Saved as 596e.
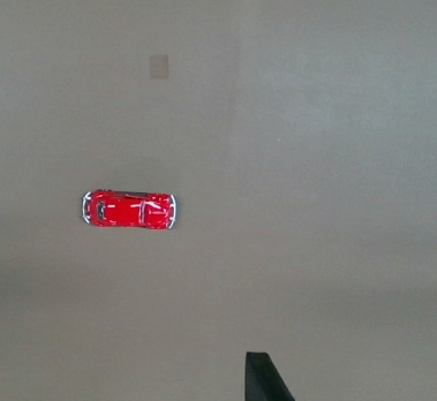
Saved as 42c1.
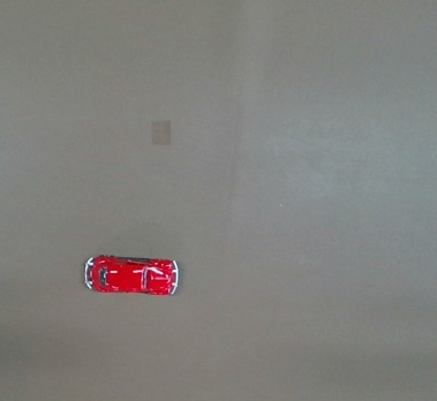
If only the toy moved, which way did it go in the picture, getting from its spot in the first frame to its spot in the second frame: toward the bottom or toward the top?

Toward the bottom

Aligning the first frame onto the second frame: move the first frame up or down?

Down

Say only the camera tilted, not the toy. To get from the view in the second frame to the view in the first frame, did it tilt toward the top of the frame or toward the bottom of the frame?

Toward the bottom of the frame

